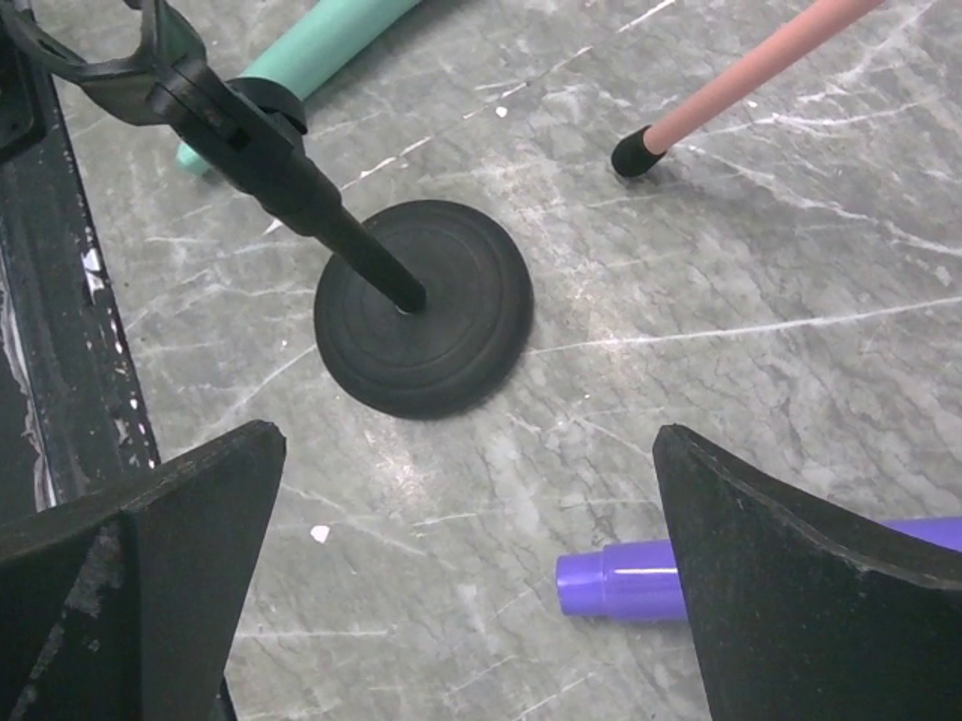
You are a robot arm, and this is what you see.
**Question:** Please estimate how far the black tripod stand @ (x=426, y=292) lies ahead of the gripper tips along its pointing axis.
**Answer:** 6.0 inches.

